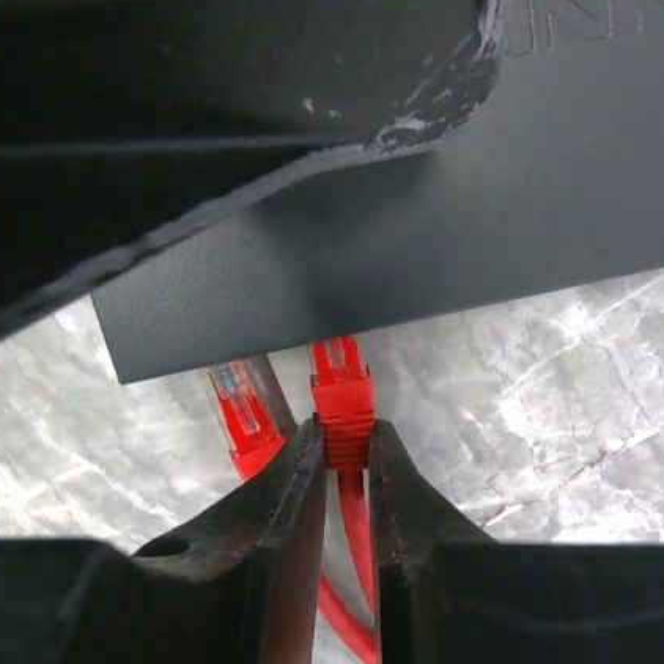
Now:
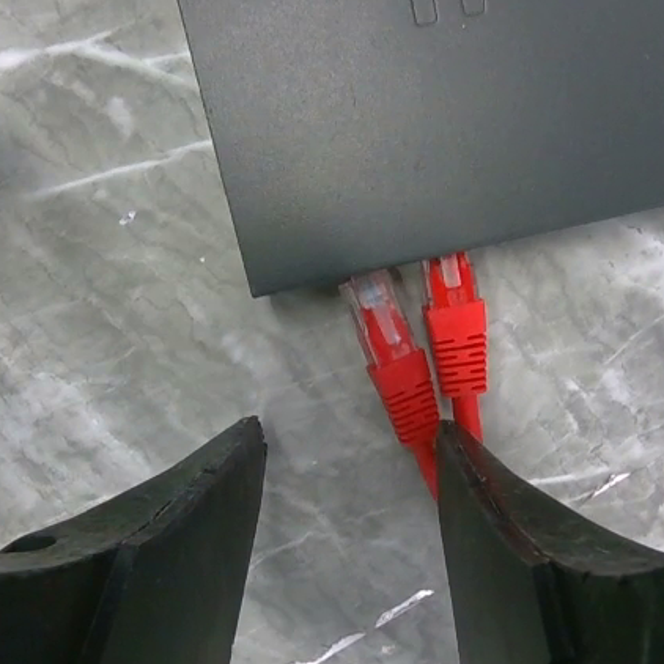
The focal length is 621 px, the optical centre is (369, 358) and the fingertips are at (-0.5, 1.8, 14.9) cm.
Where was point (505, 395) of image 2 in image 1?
[398, 422]
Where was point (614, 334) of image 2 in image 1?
[513, 364]
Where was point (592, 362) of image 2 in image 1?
[489, 393]
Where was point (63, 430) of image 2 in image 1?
out of view
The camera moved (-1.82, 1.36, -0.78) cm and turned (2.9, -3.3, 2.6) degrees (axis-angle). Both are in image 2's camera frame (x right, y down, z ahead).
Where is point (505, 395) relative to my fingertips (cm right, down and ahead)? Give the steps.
Match in image 1: (398, 422)
Lens distortion: small
Without the rotation = (398, 422) rotated by (-2.9, 3.3, -2.6) degrees = (438, 452)
Shift in x = 438 - 505 = -67 px
Pixels from centre = 438 - 369 = 69 px
Depth = (focal length * move right - pixels from centre * move ahead) / shift = (621 * (-1.82) - 69 * (-0.78)) / (-67) = (-1130.22 - (-53.82)) / (-67) = -1076.4 / (-67) = 16.1 cm
Right of the camera = (x - centre x) * depth / focal length = (505 - 369) * 16.1 / 621 = 3.5 cm
Down from the camera = (y - centre y) * depth / focal length = (395 - 358) * 16.1 / 621 = 1.0 cm
From the fingertips = (right, down, depth) - fingertips = (3.5, 1.0, 16.1) - (-0.5, 1.8, 14.9) = (4.0, -0.8, 1.2) cm
Between the fingers? maybe
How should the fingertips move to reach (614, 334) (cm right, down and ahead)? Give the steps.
Match in image 1: (513, 364)
Lens distortion: small
Without the rotation = (513, 364) rotated by (-2.9, 3.3, -2.6) degrees = (552, 388)
Shift in x = 552 - 614 = -62 px
Pixels from centre = 552 - 369 = 183 px
Depth = (focal length * move right - pixels from centre * move ahead) / shift = (621 * (-1.82) - 183 * (-0.78)) / (-62) = (-1130.22 - (-142.74)) / (-62) = -987.48 / (-62) = 15.9 cm
Right of the camera = (x - centre x) * depth / focal length = (614 - 369) * 15.9 / 621 = 6.3 cm
Down from the camera = (y - centre y) * depth / focal length = (334 - 358) * 15.9 / 621 = -0.6 cm
From the fingertips = (right, down, depth) - fingertips = (6.3, -0.6, 15.9) - (-0.5, 1.8, 14.9) = (6.8, -2.4, 1.0) cm
Between the fingers? no
